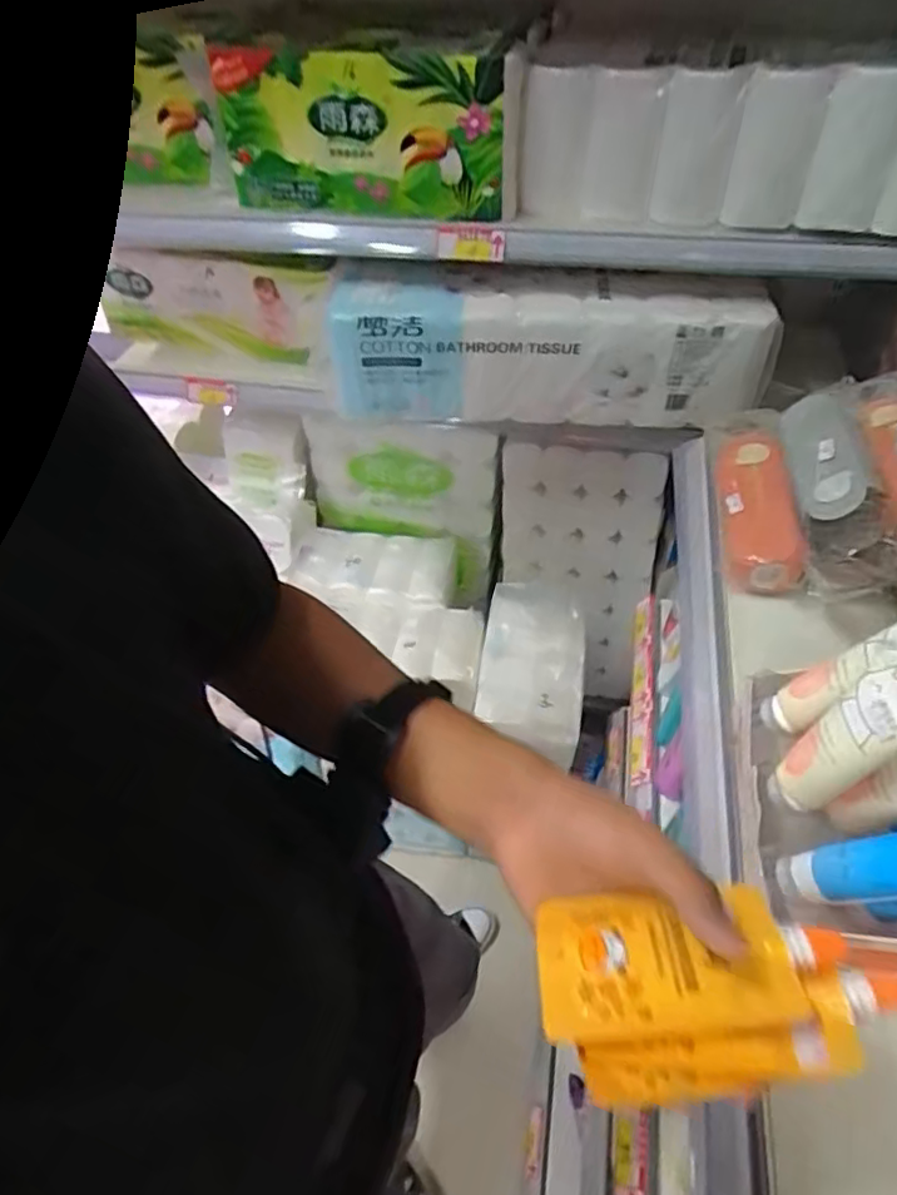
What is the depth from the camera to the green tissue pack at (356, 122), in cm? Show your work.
Opposite edges: (221, 129), (503, 133)
True span parallel to the image plane ~ 38.3 cm
Span in the image = sqrt((503 - 221)**2 + (133 - 129)**2) = 282 px
Focal length ~ 700 px
Distance = focal length * true span / span in the image = 700 * 38.3 / 282 = 95.1 cm
